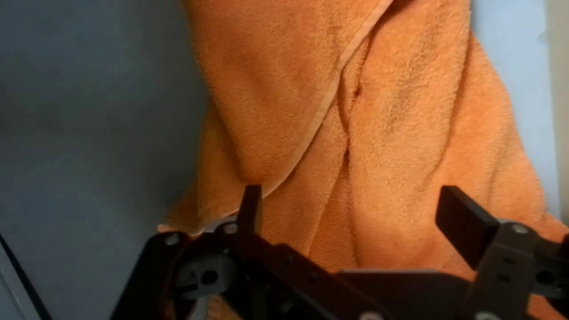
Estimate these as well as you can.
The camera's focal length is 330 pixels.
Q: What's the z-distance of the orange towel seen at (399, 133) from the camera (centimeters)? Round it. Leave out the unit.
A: 19
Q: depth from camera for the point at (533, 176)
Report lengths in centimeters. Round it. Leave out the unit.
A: 22
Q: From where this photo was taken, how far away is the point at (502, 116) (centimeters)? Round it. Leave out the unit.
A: 20
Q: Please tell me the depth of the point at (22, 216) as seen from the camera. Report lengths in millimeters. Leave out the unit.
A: 267
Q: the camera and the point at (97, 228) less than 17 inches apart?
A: Yep
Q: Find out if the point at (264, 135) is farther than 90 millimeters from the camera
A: Yep
